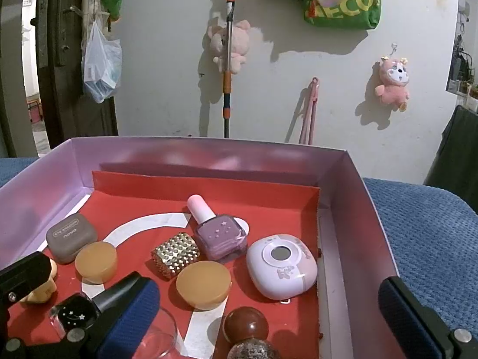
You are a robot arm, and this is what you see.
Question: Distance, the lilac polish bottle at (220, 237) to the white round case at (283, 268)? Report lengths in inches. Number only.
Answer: 2.3

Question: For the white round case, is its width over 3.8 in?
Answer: no

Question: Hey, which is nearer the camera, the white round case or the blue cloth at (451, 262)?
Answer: white round case

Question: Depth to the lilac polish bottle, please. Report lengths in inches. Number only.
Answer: 8.0

